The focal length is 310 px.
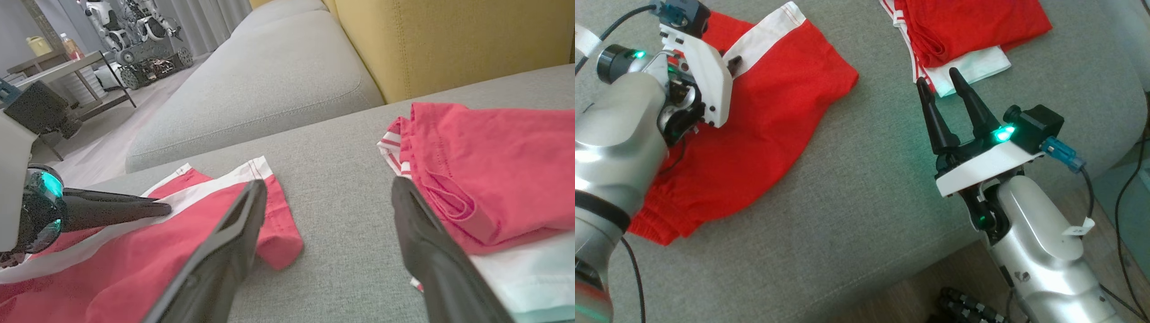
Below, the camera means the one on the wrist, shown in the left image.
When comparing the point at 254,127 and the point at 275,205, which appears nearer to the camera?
the point at 275,205

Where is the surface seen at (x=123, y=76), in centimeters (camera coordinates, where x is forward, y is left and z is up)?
(324.6, 160.7, 83.2)

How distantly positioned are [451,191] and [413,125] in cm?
7.2

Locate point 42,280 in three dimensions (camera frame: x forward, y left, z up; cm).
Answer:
(26.5, 19.6, -9.6)

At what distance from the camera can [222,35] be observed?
3.700 meters

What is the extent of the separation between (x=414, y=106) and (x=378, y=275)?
0.436 feet

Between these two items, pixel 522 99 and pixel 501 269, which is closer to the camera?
pixel 501 269

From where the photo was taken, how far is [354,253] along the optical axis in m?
0.205

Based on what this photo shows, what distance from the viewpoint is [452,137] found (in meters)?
0.212

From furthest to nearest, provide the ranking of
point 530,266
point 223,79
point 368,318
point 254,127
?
point 223,79, point 254,127, point 368,318, point 530,266

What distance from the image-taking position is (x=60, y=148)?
2266 mm

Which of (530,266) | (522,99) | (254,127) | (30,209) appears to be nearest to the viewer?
(530,266)

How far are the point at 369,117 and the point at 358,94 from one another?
218 mm

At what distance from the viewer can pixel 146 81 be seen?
325.9cm

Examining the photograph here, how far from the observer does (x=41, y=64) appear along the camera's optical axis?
2668 mm

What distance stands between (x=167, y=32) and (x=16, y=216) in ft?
11.574

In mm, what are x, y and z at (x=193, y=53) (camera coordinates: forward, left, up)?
(3798, 1091, 1281)

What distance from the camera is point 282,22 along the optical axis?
4.299ft

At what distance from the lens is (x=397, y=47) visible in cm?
49.1

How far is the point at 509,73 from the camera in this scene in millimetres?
472

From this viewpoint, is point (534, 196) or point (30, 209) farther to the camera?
point (30, 209)

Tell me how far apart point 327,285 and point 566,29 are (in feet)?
1.827

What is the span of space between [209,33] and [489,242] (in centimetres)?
398.3
